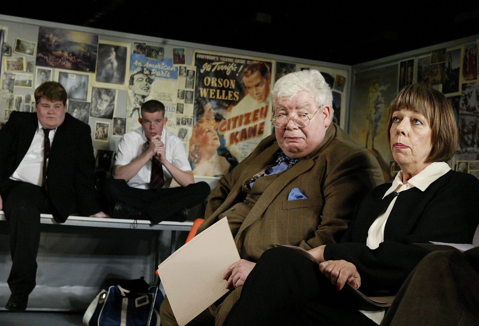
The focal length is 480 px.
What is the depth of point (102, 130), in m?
3.98
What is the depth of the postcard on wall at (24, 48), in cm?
377.9
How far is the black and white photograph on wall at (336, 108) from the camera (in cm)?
457.8
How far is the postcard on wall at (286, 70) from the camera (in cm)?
437.9
